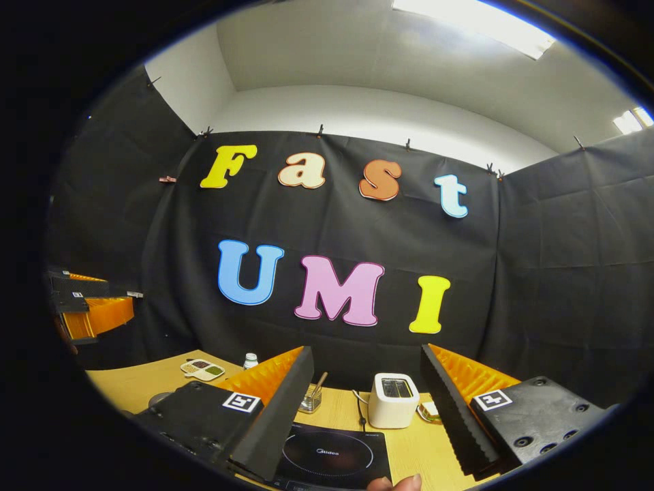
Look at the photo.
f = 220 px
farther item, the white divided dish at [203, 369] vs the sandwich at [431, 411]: white divided dish
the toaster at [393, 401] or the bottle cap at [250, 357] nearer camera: toaster
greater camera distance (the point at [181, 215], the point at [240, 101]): point at [240, 101]
